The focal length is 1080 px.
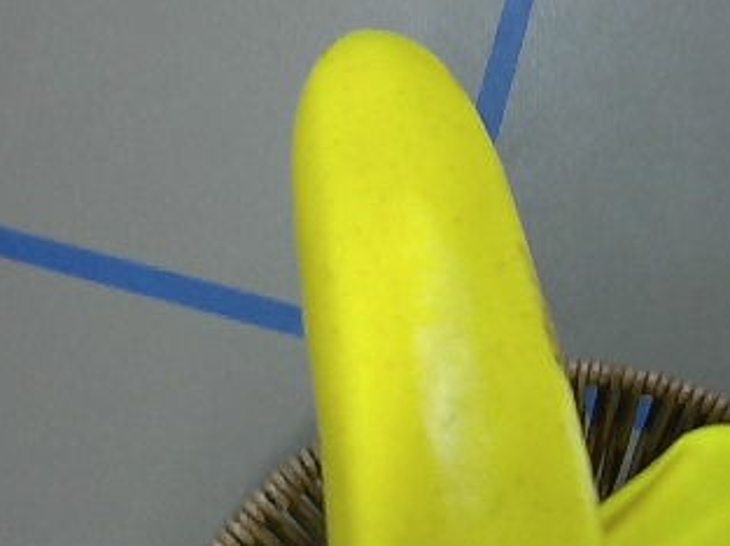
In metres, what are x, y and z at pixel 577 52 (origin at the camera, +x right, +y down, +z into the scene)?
(0.071, -0.074, 0.358)

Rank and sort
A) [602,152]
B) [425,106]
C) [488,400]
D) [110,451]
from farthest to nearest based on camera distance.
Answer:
[602,152] > [110,451] > [425,106] > [488,400]

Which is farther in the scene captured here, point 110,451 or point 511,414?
point 110,451

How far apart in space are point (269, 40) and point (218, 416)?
12.7 cm

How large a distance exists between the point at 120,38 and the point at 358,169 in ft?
0.762

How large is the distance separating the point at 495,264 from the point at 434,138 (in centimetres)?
2.5

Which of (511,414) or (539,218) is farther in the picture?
(539,218)

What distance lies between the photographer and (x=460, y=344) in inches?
5.38

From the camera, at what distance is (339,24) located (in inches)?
14.27

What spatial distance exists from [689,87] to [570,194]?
56 millimetres

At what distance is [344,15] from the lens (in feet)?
1.192

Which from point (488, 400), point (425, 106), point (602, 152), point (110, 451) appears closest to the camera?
point (488, 400)

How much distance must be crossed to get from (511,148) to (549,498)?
23.2cm

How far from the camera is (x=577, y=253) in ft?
1.123

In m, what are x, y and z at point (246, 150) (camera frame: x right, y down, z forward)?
(-0.039, -0.040, 0.351)

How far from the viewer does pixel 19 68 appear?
36.5 centimetres

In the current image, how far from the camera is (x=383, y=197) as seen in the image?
15.3cm

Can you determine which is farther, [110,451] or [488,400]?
[110,451]

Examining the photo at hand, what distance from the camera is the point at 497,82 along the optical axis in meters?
0.355

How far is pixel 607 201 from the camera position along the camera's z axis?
0.346m

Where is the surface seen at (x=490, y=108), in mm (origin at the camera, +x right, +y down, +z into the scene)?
(42, -54, 353)

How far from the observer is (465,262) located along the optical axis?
5.70 inches
